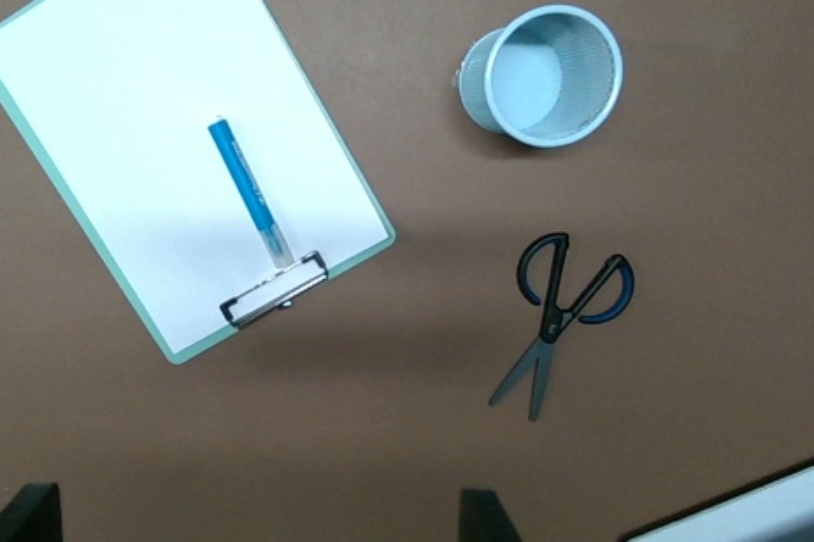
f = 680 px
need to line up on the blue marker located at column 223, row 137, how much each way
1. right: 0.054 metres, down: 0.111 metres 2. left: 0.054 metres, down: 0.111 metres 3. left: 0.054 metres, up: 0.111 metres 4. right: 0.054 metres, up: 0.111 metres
3.
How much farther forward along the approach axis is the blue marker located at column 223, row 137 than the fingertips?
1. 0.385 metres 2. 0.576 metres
1.
